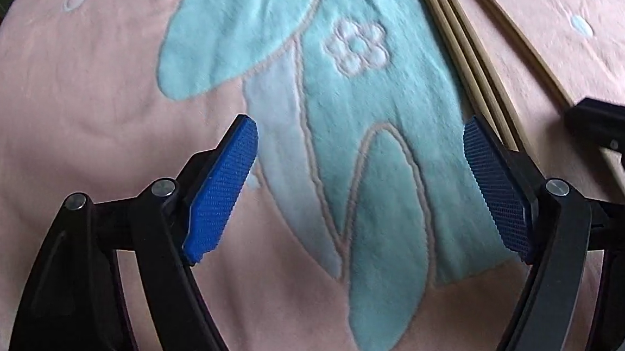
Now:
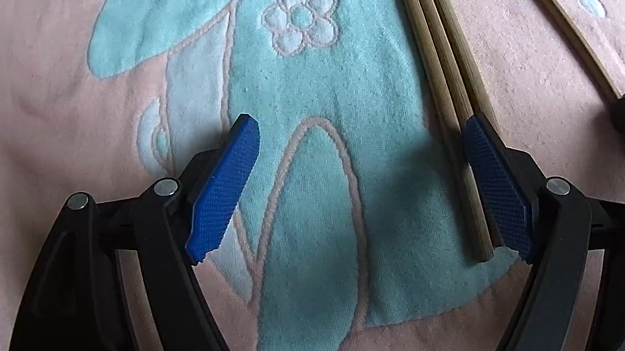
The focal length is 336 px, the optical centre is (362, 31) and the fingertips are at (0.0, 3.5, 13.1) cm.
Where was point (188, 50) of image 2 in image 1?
[262, 73]
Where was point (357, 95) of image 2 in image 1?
[411, 103]
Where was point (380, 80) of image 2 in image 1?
[427, 91]
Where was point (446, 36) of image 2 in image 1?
[475, 56]
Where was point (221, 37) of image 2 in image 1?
[291, 62]
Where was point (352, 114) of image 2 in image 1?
[409, 117]
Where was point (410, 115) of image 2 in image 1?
[453, 116]
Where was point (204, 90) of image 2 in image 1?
[283, 106]
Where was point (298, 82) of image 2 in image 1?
[364, 95]
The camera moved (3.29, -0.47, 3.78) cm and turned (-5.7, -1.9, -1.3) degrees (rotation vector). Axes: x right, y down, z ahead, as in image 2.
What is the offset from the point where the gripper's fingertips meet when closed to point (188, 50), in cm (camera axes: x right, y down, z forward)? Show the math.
In image 1: (262, 73)
Lens distortion: too large to triangulate
Estimated depth ≈ 14.2 cm
Right of the camera ≈ -8.2 cm
Down from the camera ≈ 0.9 cm
From the fingertips = (right, down, depth) - fingertips = (-8.2, 0.9, 14.2) - (0.0, 3.5, 13.1) = (-8.2, -2.6, 1.1) cm
Between the fingers? no
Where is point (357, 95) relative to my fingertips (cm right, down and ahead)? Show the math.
In image 1: (411, 103)
Lens distortion: small
Corrected for the turn = (411, 103) rotated by (5.7, 1.9, 1.3) degrees = (420, 70)
Shift in x = 420 - 357 = 63 px
Pixels from centre = 420 - 362 = 58 px
Depth = (focal length × move right - pixels from centre × move ahead) / shift = (336 × 3.29 - 58 × 3.78) / 63 = (1105.44 - 219.24) / 63 = 886.2 / 63 = 14.1 cm
Right of the camera = (x - centre x) × depth / focal length = (357 - 362) × 14.1 / 336 = -0.2 cm
Down from the camera = (y - centre y) × depth / focal length = (95 - 31) × 14.1 / 336 = 2.7 cm
From the fingertips = (right, down, depth) - fingertips = (-0.2, 2.7, 14.1) - (0.0, 3.5, 13.1) = (-0.2, -0.8, 1.0) cm
Between the fingers? maybe
